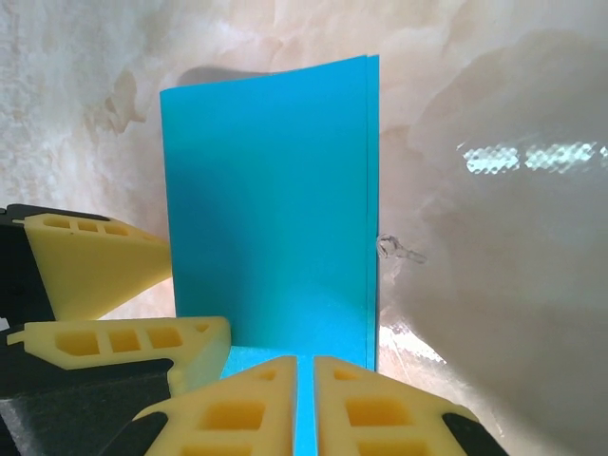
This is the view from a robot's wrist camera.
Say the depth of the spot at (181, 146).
Approximately 13.2cm
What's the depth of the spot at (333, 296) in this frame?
Approximately 11.1cm
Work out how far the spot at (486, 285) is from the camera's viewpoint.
Approximately 8.4cm
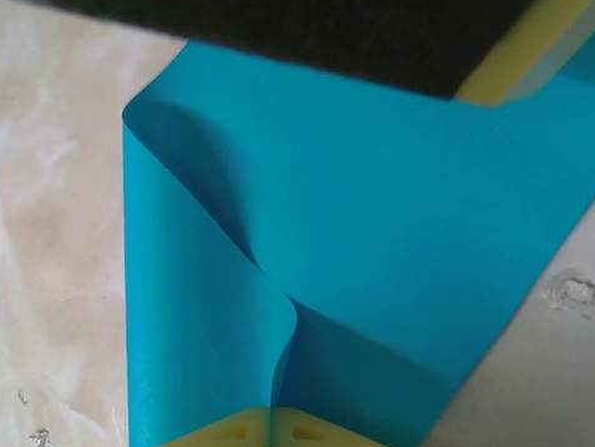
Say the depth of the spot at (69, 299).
Approximately 12.5cm
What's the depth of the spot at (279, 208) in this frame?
Approximately 10.3cm
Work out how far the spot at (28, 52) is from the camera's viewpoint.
Approximately 15.0cm
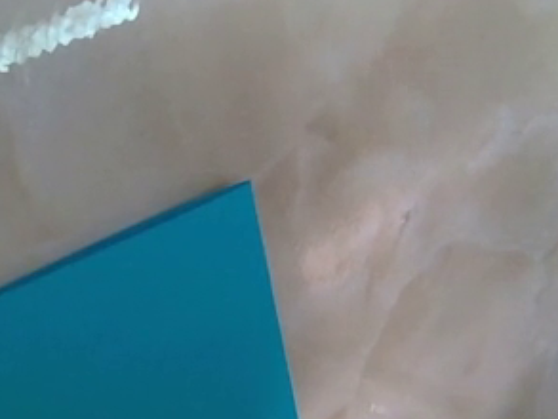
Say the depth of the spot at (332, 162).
Approximately 10.5cm
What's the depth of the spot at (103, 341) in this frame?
Approximately 8.4cm
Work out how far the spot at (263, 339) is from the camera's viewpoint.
Approximately 10.0cm
